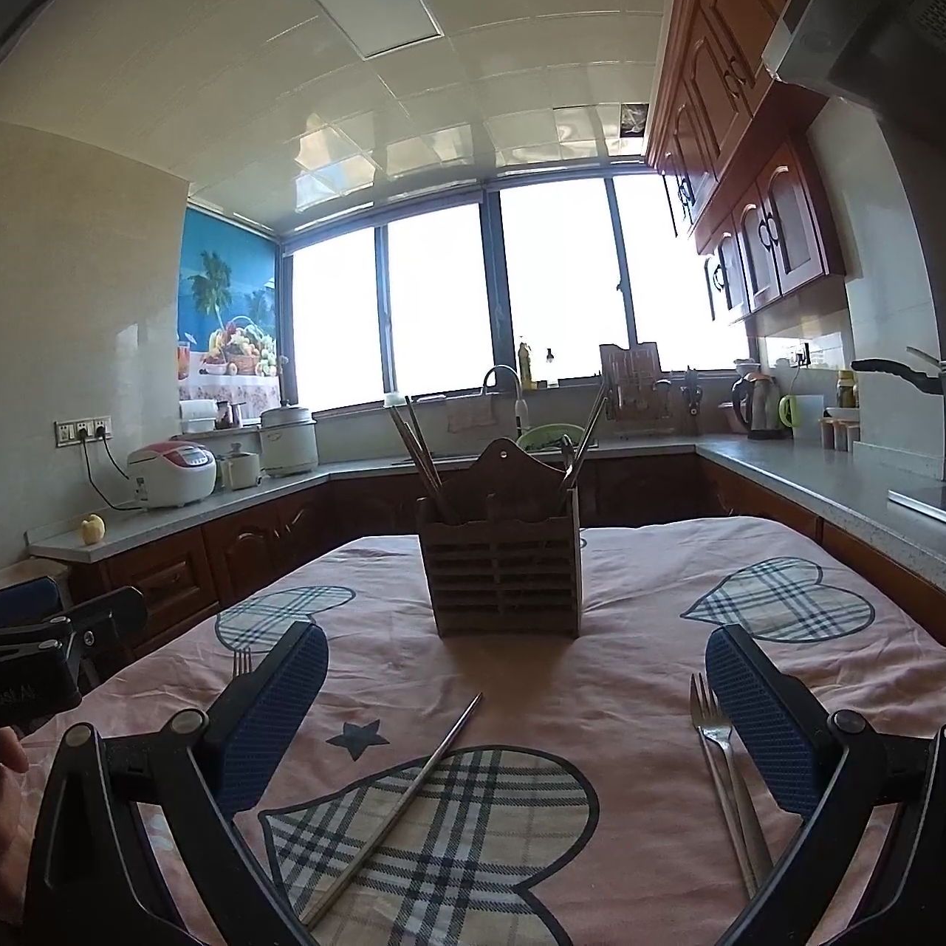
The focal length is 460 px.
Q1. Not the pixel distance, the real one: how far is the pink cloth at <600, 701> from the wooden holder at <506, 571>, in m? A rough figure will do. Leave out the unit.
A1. 0.15

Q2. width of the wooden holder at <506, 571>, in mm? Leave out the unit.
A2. 151

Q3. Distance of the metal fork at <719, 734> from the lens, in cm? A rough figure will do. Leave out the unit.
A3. 24

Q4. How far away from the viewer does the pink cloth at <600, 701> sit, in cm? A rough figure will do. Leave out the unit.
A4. 31

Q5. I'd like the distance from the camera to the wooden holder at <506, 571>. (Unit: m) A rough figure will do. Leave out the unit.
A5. 0.42

